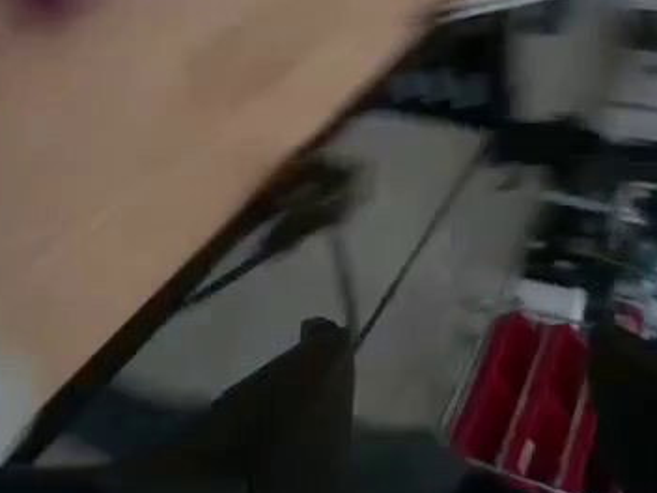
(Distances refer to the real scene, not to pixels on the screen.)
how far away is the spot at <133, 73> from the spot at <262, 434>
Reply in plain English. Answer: distance from the spot at <262, 434> to the spot at <133, 73> is roughly 0.295 meters
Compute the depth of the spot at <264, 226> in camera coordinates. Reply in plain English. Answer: The camera sees the spot at <264, 226> at a depth of 0.448 meters.
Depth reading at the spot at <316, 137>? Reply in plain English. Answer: Along the camera's viewing axis, the spot at <316, 137> is 0.489 meters out.
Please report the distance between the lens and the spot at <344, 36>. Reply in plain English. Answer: The estimated depth of the spot at <344, 36> from the camera is 0.494 meters.
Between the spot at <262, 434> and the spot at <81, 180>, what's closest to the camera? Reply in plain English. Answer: Measured from the camera, the closer of the spot at <262, 434> and the spot at <81, 180> is the spot at <262, 434>.
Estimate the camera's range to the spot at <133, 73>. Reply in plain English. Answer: The scene depth at the spot at <133, 73> is 0.326 meters.
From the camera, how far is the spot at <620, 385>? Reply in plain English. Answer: The camera sees the spot at <620, 385> at a depth of 0.085 meters.
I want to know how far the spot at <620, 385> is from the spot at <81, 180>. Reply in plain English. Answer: The direct distance between the spot at <620, 385> and the spot at <81, 180> works out to 0.283 meters.
